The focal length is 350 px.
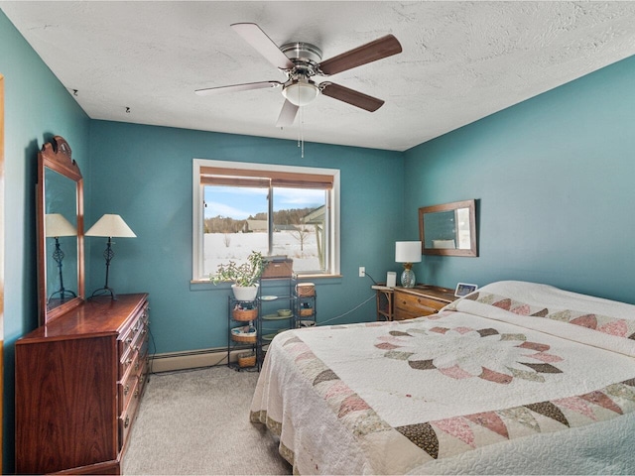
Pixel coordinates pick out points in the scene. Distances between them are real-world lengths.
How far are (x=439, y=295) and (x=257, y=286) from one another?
182cm

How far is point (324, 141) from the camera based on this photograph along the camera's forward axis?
4125mm

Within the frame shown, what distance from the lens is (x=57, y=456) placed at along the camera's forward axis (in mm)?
1832

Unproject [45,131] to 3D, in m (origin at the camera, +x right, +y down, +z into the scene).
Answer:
(-1.76, -0.69, 2.27)

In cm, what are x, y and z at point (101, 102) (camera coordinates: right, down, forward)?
(-179, -113, 293)

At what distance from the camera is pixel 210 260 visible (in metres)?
3.84

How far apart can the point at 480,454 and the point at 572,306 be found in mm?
1622

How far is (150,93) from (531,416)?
3097 millimetres

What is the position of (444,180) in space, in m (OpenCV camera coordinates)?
(1.40, -0.63, 3.89)

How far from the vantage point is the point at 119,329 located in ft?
6.52

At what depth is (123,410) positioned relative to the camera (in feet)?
6.79

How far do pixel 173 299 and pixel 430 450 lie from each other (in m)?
3.08

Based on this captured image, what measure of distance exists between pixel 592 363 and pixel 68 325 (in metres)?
2.82

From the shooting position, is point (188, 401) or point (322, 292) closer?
point (188, 401)

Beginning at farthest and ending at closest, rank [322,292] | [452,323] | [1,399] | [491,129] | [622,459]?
1. [322,292]
2. [491,129]
3. [452,323]
4. [1,399]
5. [622,459]

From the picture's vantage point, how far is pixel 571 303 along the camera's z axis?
2256mm

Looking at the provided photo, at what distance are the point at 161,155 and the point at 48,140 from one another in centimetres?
126

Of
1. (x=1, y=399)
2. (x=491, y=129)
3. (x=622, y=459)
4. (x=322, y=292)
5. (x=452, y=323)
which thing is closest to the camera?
(x=622, y=459)

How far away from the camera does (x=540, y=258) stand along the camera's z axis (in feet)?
9.28

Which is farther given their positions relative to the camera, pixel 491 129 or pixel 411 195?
pixel 411 195

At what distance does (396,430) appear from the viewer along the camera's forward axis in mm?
1131

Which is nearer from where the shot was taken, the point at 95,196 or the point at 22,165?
the point at 22,165

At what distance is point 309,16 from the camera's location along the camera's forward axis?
1.79 meters
